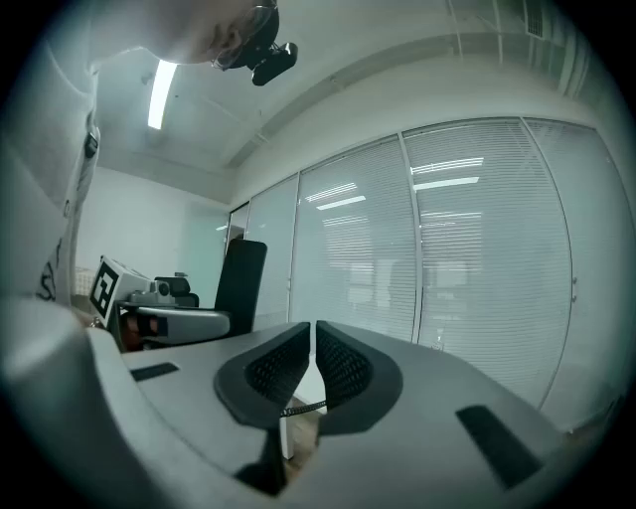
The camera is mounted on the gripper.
Prompt: what is distance of point (x=204, y=162) to the camera
Measure in m. No need to be exact.
Response: 2.38

Prompt: Who's closer to the camera, point (x=299, y=173) or point (x=357, y=281)?
Response: point (x=357, y=281)

Prompt: In this image, which is closer: point (x=377, y=157) or point (x=410, y=158)?
Response: point (x=410, y=158)

Prompt: nearer the camera? point (x=285, y=197) or point (x=334, y=283)
Response: point (x=334, y=283)

